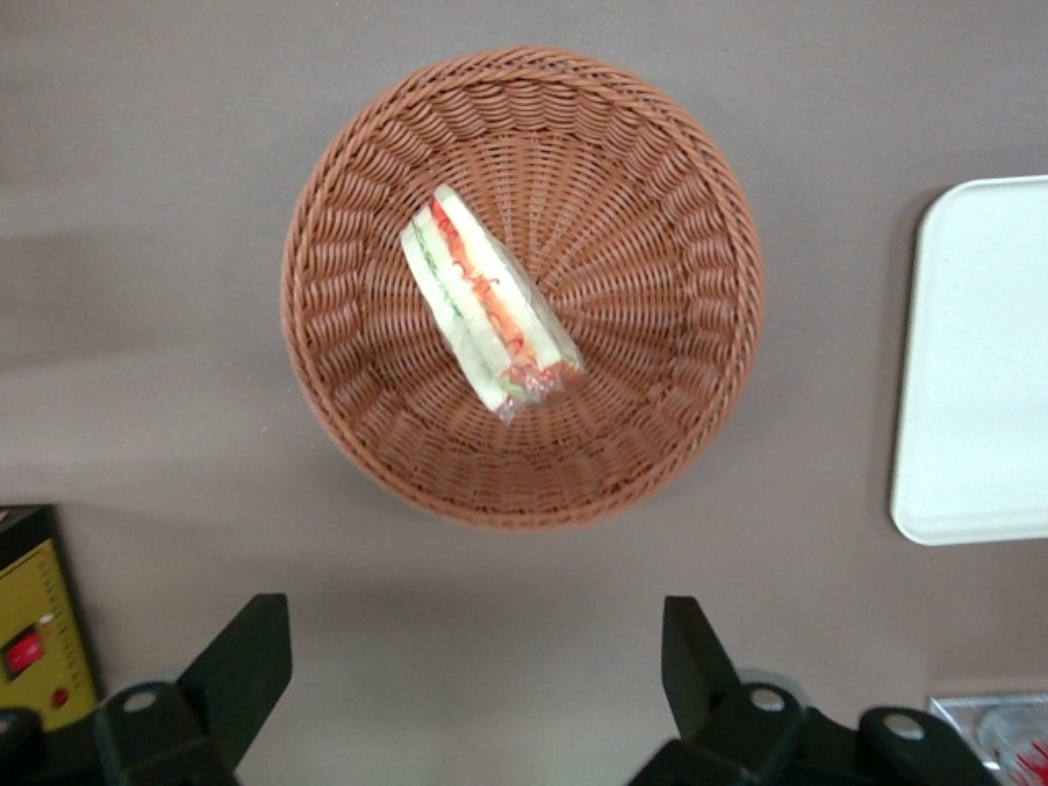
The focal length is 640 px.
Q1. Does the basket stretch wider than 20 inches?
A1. No.

